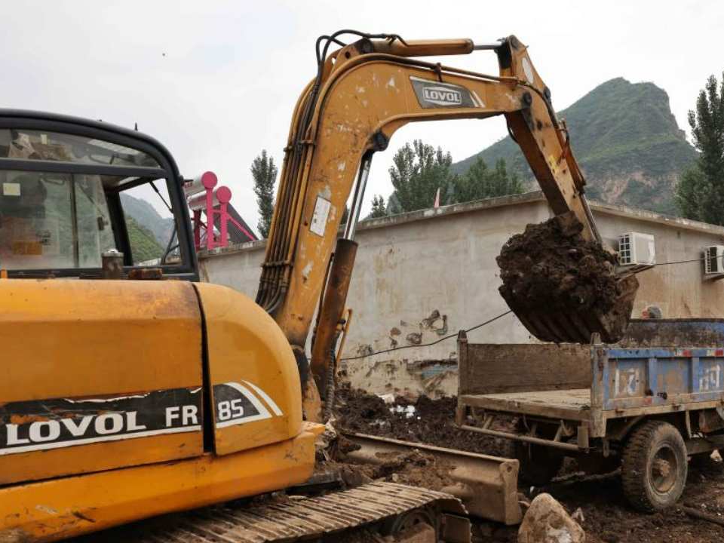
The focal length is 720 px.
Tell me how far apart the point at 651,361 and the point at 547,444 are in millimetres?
1265

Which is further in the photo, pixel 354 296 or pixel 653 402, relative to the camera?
pixel 354 296

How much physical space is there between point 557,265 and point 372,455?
2879 mm

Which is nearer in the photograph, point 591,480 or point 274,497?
point 274,497

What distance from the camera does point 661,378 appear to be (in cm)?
693

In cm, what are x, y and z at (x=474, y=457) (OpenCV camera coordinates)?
(81, 133, 522)

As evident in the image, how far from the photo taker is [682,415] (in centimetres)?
734

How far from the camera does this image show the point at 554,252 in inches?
288

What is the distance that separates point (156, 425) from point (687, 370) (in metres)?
5.83

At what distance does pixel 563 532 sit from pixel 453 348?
23.1 feet

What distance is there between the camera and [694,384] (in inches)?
287

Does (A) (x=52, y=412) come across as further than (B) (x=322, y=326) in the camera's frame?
No

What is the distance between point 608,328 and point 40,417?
225 inches

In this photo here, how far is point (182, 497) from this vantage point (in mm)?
3178

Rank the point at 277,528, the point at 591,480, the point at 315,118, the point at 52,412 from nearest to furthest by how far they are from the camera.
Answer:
1. the point at 52,412
2. the point at 277,528
3. the point at 315,118
4. the point at 591,480

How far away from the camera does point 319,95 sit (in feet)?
16.1

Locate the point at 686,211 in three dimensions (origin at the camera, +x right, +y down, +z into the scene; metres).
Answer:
(12.33, -2.28, 28.07)

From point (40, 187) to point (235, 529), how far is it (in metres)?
1.82

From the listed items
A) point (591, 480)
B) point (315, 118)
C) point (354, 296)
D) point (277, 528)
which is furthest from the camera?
point (354, 296)

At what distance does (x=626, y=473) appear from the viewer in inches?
255

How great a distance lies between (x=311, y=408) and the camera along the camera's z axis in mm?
4448

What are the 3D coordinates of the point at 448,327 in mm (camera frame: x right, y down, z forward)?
(1403, 915, 11852)

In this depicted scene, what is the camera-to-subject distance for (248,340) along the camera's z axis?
11.2ft
